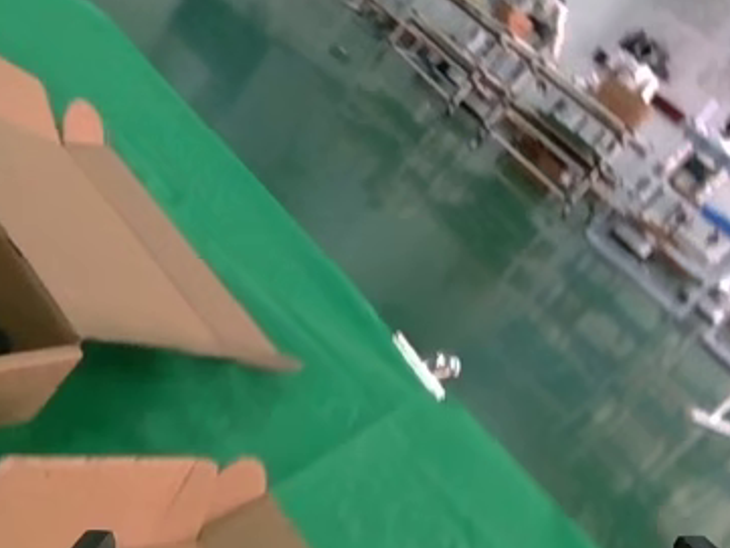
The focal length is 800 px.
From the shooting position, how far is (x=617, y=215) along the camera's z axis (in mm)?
4814

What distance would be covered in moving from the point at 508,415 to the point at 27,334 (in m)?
2.200

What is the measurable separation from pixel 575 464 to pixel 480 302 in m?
0.788

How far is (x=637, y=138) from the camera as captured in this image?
4725mm

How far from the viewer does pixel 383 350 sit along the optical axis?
681 mm

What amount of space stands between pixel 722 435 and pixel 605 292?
941mm

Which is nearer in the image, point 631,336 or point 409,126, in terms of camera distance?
point 631,336

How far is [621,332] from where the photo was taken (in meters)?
3.693

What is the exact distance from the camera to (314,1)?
5282mm

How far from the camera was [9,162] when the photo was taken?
0.493 m

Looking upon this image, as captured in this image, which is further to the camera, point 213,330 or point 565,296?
point 565,296

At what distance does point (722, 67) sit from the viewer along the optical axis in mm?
4524

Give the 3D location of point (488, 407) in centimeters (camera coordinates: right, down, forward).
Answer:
(37.6, 40.4, 243.9)

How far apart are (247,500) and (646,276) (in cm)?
458.8

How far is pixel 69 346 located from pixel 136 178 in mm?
292

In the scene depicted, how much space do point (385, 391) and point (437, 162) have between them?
11.829ft

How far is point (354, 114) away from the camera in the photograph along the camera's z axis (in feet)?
13.237

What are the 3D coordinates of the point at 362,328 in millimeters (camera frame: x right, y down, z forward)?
(-2, 47, 694)

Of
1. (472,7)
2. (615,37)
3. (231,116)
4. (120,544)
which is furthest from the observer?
(472,7)

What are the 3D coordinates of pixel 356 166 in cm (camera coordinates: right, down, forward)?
(-3.5, -47.4, 347.9)

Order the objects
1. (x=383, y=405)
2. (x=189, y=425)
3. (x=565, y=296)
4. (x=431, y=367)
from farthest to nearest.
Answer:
(x=565, y=296) → (x=431, y=367) → (x=383, y=405) → (x=189, y=425)

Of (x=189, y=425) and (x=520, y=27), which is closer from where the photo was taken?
(x=189, y=425)

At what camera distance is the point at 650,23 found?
4.722m
